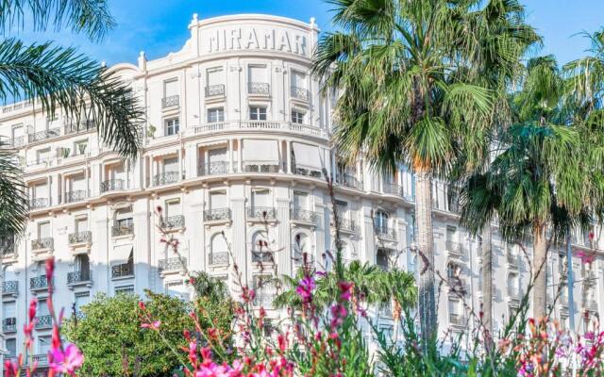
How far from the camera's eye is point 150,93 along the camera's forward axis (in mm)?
50062

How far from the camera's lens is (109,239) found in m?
49.5

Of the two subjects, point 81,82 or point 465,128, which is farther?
point 465,128

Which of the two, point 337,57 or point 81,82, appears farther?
point 337,57

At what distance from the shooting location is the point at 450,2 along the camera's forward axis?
56.6 feet

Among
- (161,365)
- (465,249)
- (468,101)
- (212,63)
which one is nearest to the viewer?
(468,101)

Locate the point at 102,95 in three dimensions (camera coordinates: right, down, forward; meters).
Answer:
(-2.19, -1.02, 10.33)

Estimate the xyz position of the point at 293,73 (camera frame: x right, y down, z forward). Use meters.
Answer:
(-0.41, -5.96, 48.56)

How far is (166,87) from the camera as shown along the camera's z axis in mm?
49750

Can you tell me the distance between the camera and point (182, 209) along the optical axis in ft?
157

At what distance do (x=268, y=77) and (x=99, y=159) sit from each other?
34.3ft

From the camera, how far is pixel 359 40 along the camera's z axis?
17.4 metres

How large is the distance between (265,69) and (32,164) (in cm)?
1591

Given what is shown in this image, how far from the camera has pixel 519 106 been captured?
2088 cm

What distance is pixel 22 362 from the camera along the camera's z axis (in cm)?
225

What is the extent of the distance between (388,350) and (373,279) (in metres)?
29.9

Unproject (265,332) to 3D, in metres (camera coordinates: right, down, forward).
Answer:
(-0.20, 0.77, 5.07)

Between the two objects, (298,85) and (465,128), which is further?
(298,85)

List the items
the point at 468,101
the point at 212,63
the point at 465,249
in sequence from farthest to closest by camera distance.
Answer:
the point at 465,249 → the point at 212,63 → the point at 468,101

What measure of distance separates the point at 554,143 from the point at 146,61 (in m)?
35.0

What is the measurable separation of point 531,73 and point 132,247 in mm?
31663

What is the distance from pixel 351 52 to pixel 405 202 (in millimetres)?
35108

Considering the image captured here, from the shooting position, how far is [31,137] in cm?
5472
